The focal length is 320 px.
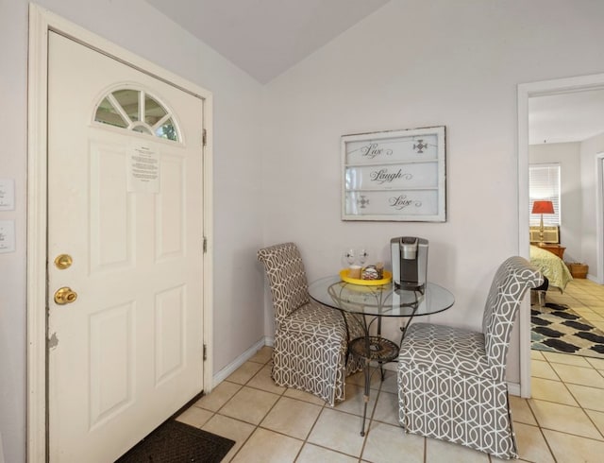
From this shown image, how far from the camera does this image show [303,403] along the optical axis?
2127 millimetres

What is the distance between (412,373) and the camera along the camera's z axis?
181 centimetres

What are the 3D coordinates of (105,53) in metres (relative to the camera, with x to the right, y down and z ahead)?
(-0.93, -0.84, 1.54)

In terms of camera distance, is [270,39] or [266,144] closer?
[270,39]

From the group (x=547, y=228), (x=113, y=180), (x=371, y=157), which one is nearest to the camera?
(x=113, y=180)

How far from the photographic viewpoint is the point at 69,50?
4.60 feet

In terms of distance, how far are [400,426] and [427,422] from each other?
0.18 m

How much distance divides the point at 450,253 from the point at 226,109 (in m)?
1.96

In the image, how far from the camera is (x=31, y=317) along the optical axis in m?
1.30

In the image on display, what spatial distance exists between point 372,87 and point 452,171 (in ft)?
2.96

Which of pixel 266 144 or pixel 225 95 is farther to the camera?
pixel 266 144

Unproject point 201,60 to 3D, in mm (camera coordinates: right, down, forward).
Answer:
(-669, -1134, 2160)

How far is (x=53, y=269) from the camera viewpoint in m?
1.37

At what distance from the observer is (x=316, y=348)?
85.1 inches

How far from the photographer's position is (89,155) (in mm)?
1483

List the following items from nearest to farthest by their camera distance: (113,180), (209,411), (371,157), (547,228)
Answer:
(113,180) → (209,411) → (371,157) → (547,228)

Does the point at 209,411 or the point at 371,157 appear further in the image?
the point at 371,157

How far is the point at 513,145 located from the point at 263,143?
192 cm

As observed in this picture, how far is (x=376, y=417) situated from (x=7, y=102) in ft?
7.82

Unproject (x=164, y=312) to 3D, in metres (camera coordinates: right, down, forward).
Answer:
(-0.81, 0.48, 1.92)

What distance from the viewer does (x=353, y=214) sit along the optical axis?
8.63ft

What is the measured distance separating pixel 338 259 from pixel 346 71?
1529mm

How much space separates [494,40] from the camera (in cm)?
220
